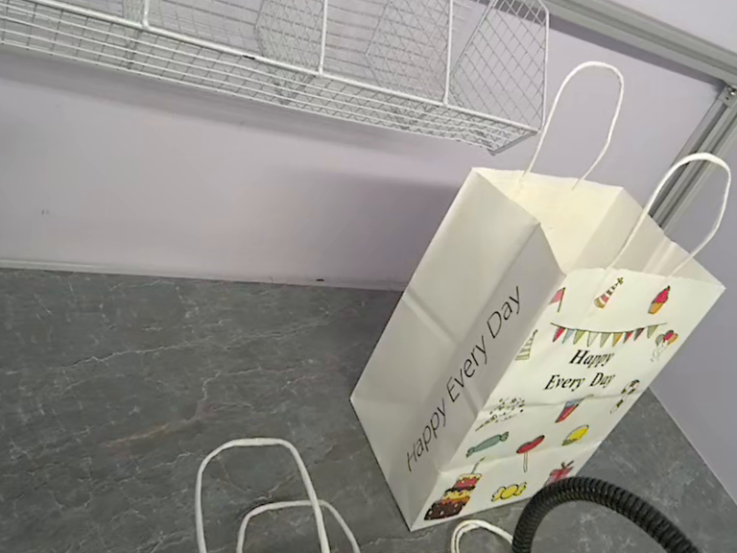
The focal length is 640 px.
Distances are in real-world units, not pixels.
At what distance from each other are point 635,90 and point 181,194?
1.840 ft

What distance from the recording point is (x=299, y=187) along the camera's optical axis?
719mm

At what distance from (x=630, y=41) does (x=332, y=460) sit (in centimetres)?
53.5

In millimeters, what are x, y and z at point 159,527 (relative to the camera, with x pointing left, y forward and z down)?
(150, 503, 171)

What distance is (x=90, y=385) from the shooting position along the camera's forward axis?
0.571 meters

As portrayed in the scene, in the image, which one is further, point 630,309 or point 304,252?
point 304,252

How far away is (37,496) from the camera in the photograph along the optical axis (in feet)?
1.609

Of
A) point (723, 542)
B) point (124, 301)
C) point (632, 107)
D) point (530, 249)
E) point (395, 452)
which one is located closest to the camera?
point (530, 249)

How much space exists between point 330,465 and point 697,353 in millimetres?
560

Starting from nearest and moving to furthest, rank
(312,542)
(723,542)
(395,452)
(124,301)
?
1. (312,542)
2. (395,452)
3. (124,301)
4. (723,542)

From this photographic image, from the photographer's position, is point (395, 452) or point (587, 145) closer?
point (395, 452)

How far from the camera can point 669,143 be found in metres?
0.870

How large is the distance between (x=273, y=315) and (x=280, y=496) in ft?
0.682

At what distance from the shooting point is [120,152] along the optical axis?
63.3 cm

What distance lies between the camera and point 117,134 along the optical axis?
622 mm

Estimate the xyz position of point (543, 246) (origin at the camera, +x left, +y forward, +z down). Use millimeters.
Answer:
(-132, 471, -22)

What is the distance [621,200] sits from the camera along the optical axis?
0.620 m

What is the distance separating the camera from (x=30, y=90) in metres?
0.577

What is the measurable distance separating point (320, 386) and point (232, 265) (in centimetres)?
18.3

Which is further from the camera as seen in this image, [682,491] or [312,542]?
[682,491]

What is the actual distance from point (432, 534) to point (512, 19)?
47.4 cm

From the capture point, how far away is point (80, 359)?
58.4 cm

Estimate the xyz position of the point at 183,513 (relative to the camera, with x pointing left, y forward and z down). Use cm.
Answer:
(13.7, 51.8, 16.7)
